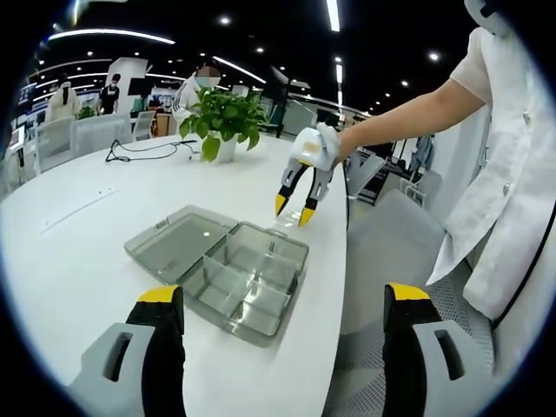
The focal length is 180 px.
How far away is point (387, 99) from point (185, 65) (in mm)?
5710

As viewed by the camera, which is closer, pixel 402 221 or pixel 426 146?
pixel 402 221

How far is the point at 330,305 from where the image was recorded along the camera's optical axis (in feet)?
0.762

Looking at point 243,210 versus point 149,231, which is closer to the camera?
point 149,231

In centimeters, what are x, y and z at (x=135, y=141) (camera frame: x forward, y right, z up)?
(187.3, -211.7, 95.3)

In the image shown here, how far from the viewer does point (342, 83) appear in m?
3.960

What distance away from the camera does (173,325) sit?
0.062m

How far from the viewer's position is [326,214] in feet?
1.632

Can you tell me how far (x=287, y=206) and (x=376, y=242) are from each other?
0.820 feet

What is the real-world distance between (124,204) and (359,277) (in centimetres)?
51.3

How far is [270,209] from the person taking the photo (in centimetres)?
44.6

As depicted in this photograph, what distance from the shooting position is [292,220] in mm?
427

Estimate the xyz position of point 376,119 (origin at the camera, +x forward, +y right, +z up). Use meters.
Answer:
(0.313, 0.197, 0.183)

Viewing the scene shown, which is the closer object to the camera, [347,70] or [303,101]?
[347,70]

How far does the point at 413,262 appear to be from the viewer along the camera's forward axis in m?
0.206

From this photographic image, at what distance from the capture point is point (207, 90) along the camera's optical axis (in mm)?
574

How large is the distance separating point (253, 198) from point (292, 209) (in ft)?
0.351

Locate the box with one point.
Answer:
(234, 274)
